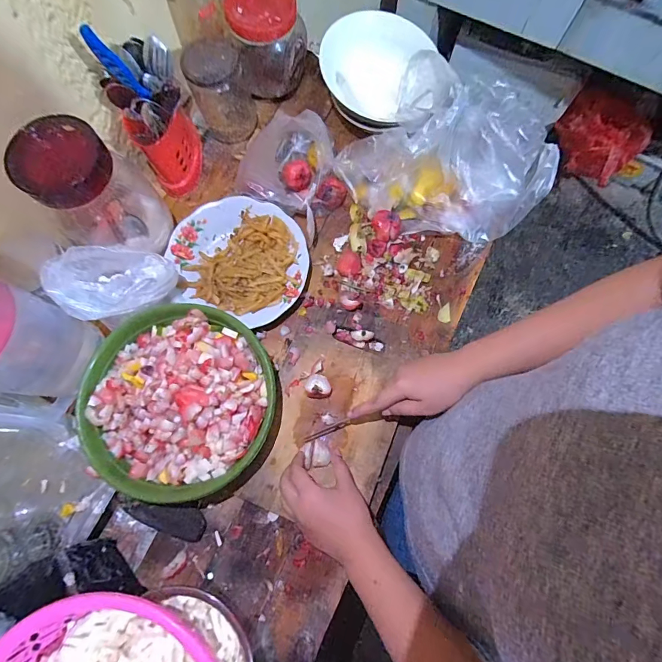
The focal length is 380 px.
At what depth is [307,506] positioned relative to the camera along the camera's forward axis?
17.12 inches

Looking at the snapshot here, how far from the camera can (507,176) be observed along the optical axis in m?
0.514

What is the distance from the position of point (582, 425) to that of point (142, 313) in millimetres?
494

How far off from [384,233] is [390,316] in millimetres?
133

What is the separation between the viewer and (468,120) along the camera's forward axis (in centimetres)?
50.0

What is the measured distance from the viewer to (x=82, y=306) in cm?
48.5

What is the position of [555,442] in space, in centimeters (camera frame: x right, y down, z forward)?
(13.4, 6.6, 22.9)

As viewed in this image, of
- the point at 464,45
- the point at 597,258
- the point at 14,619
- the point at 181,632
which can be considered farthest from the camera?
the point at 597,258

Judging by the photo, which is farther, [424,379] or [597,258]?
[597,258]

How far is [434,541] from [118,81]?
2.214 ft

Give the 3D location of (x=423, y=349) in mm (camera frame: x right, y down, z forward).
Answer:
(136, 28, 565)

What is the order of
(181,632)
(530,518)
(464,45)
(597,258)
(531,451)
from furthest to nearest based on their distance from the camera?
(597,258) > (464,45) > (181,632) > (531,451) > (530,518)

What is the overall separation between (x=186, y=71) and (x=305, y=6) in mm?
993

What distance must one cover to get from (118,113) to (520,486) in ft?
2.301

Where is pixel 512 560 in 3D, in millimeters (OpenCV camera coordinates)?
(102, 129, 216)

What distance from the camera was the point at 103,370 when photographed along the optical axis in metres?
0.505

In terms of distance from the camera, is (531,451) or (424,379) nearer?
(531,451)

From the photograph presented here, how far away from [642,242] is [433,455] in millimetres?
1581

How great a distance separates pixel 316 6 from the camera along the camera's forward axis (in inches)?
50.67

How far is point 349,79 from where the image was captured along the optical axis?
0.626 meters

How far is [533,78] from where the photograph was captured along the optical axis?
135.1 cm

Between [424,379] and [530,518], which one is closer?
[530,518]

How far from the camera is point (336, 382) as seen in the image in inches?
21.58
